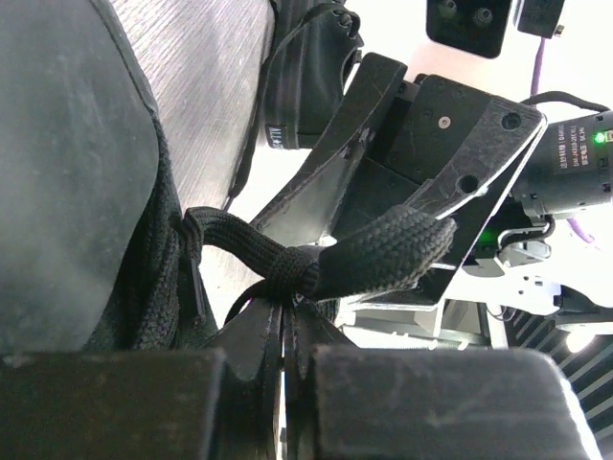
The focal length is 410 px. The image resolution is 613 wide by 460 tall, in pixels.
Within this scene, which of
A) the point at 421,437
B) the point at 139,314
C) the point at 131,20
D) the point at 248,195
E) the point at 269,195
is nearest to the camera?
the point at 421,437

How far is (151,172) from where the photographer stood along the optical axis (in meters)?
0.065

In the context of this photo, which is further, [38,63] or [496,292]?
[496,292]

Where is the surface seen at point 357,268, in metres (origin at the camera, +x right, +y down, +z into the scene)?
(0.013, 0.010, 0.105)

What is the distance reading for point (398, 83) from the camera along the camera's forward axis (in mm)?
209

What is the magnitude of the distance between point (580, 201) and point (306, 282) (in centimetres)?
21.1

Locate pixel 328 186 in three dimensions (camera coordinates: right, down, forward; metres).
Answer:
(0.010, -0.021, 0.198)

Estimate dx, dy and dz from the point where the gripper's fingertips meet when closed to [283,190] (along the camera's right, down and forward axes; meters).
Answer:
(-0.001, -0.036, 0.033)

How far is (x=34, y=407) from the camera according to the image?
30mm

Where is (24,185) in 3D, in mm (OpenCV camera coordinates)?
(-26, -4, 36)

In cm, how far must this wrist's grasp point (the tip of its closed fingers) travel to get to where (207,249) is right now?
10.1

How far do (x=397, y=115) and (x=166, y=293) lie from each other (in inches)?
6.87

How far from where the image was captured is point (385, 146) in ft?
0.722

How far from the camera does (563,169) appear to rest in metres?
0.241

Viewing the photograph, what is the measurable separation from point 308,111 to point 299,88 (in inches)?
0.75

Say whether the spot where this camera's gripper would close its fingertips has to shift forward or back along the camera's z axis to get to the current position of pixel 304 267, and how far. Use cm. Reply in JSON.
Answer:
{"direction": "back", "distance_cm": 3.8}

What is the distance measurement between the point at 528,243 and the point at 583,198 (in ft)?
0.316

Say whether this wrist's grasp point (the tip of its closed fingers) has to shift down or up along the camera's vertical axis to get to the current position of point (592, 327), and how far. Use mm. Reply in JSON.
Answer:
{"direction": "down", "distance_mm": 97}

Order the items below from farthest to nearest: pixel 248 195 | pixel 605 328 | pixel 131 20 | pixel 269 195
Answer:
1. pixel 605 328
2. pixel 269 195
3. pixel 248 195
4. pixel 131 20

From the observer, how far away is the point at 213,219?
0.109m

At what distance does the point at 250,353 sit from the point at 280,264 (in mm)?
38

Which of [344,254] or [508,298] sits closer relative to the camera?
[344,254]

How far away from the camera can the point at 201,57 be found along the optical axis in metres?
0.193

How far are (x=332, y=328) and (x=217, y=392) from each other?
0.061 m

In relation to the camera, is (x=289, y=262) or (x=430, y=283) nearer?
(x=289, y=262)

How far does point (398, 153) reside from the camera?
217mm

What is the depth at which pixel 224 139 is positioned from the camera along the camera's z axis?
0.247m
